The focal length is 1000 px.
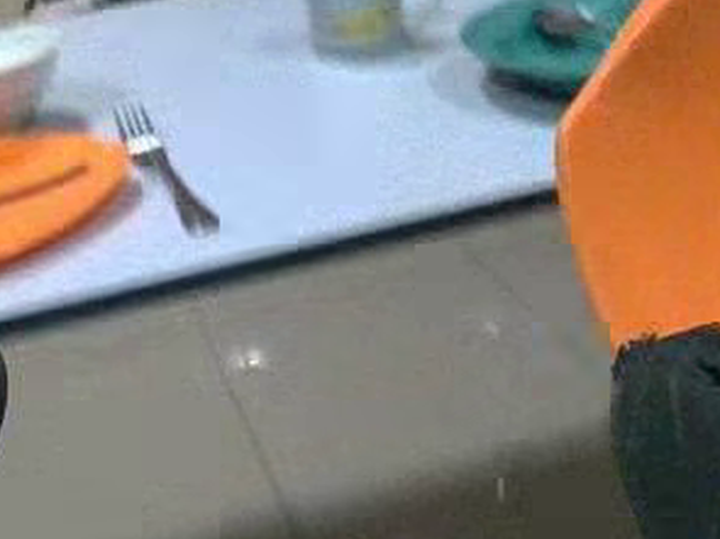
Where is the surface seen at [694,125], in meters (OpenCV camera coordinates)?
(0.070, -0.030, 0.222)

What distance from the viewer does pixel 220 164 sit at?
616 mm

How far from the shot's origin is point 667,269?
0.704 feet

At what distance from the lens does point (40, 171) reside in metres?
0.591

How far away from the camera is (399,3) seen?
774 mm

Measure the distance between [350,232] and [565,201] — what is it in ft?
1.029

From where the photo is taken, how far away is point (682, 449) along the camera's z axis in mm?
90

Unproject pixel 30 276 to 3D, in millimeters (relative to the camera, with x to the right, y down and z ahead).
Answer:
(-171, 4, 503)

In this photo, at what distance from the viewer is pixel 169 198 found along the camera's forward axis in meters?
0.573

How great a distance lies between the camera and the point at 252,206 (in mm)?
558

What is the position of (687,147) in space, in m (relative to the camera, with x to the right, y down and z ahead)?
(0.068, -0.026, 0.222)

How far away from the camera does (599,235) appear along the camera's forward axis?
0.695ft

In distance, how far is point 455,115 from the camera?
0.643 meters
